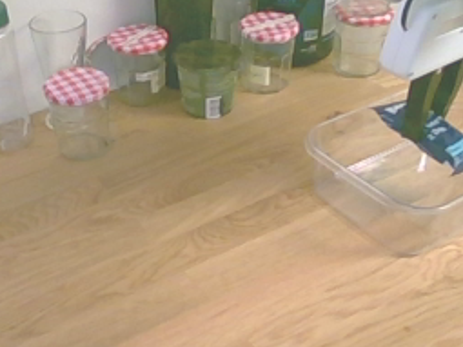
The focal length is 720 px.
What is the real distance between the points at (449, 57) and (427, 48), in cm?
5.0
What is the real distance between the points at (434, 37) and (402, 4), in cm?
4.4
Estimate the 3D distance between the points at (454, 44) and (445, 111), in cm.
10.0
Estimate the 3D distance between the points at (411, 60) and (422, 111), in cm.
10.9
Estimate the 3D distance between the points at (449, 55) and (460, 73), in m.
0.06
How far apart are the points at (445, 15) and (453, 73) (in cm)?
11.3
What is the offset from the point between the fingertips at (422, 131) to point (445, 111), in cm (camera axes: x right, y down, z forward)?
1.9, -2.0, -1.5
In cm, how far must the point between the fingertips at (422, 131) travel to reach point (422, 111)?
4.5
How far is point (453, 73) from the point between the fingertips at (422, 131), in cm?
7.1
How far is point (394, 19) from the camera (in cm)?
65.1
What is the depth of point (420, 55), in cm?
65.3
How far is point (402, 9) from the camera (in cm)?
64.5
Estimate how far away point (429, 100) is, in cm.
72.7
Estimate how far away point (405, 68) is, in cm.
65.4
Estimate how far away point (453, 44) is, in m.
0.68
